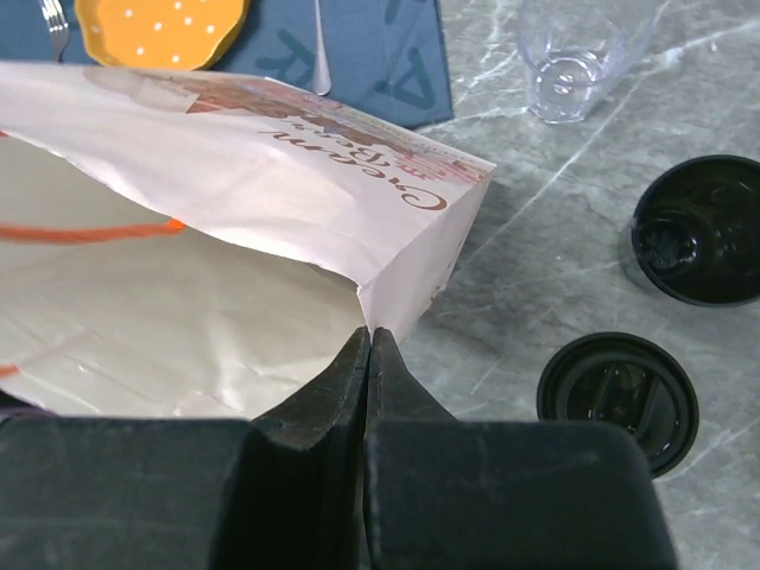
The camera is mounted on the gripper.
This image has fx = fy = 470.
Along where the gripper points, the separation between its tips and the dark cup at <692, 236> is 164 millimetres.
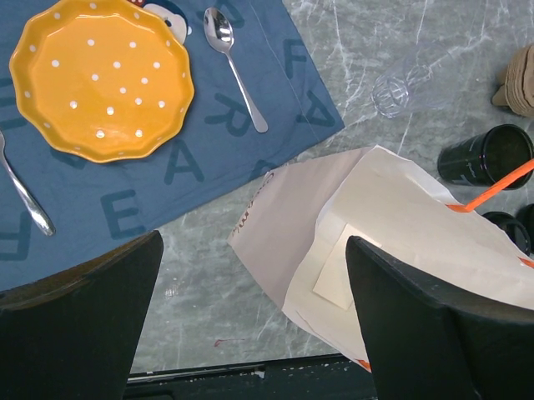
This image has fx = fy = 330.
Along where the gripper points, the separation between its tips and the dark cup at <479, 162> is 239 millimetres.
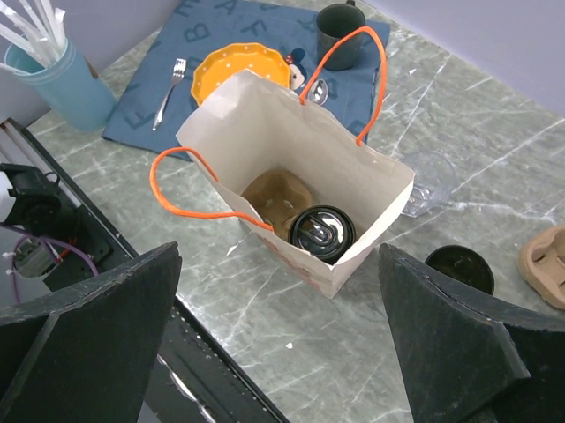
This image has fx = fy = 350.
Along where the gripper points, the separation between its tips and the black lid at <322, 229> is 190 millimetres.
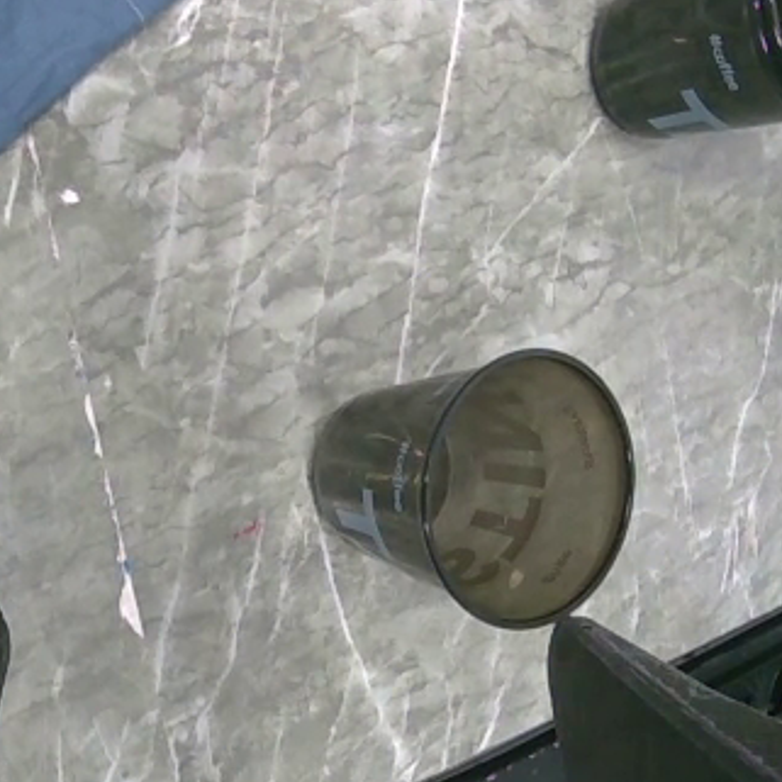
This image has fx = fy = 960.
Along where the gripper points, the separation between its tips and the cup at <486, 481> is 168 millimetres.
